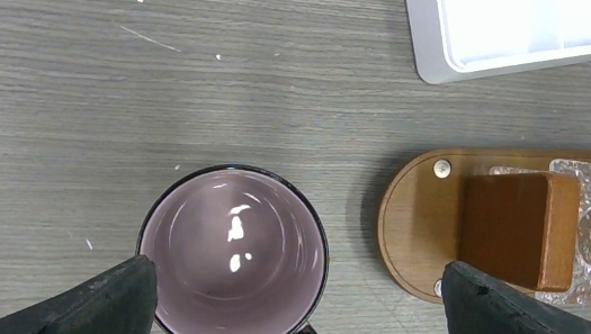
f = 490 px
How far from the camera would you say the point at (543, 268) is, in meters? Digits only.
0.230
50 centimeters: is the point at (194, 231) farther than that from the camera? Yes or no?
No
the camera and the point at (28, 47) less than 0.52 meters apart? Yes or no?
Yes
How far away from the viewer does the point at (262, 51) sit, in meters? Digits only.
0.314
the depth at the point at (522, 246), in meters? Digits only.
0.245
